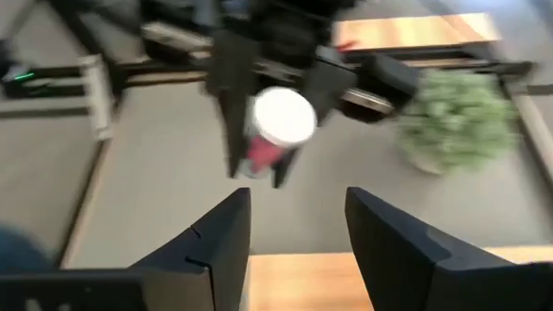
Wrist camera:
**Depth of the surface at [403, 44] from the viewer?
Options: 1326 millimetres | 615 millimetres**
615 millimetres

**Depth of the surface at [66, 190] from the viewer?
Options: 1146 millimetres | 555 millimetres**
555 millimetres

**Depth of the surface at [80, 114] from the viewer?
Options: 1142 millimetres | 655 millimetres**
655 millimetres

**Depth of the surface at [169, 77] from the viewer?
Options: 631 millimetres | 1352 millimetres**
631 millimetres

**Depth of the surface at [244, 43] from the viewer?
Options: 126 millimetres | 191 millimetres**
191 millimetres

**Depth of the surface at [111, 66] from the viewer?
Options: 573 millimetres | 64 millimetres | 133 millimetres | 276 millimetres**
573 millimetres

